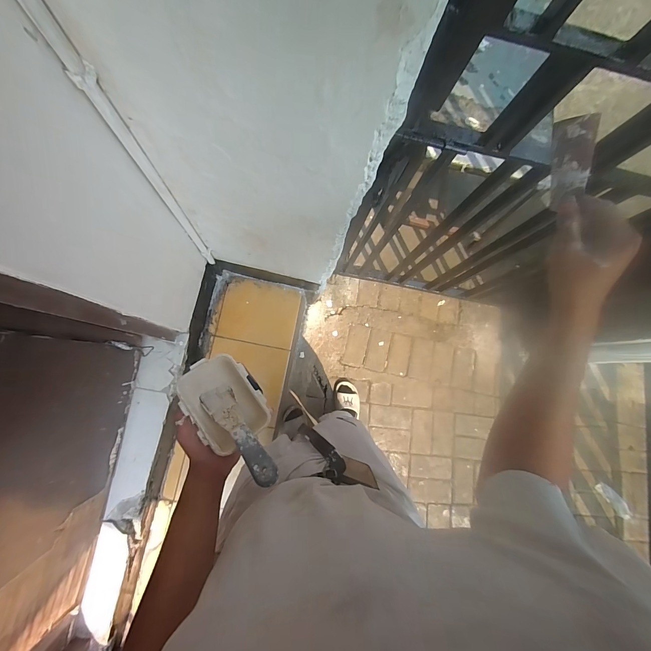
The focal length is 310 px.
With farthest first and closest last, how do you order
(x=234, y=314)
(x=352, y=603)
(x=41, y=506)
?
(x=234, y=314), (x=41, y=506), (x=352, y=603)

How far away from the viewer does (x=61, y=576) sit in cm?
75.7

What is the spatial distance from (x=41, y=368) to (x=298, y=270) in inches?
27.21

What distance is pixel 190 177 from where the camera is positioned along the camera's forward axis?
61.9 cm

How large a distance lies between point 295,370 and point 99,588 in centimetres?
93.3

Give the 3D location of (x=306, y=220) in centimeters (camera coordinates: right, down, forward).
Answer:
(-4.2, -23.7, 70.6)

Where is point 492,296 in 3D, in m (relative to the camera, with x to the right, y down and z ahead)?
(0.861, -0.151, 1.611)

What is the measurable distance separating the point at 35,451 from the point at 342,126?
2.650ft

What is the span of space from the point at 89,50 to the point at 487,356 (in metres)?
1.68

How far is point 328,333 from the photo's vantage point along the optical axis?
1.51m

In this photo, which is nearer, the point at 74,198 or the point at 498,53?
the point at 74,198

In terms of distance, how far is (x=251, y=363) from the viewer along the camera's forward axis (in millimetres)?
1195

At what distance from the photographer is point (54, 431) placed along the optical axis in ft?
2.15

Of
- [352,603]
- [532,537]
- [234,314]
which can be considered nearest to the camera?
[352,603]

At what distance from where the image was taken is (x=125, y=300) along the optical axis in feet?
2.25

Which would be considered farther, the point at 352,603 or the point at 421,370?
the point at 421,370

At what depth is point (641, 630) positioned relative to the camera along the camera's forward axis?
0.17 meters

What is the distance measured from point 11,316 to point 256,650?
60.7cm

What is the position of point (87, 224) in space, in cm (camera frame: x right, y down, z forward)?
(-39.4, -16.7, 51.9)

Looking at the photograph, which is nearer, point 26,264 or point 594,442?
point 26,264

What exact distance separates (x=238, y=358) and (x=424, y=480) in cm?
102.9

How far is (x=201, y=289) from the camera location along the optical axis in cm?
110.1

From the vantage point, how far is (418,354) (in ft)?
5.14
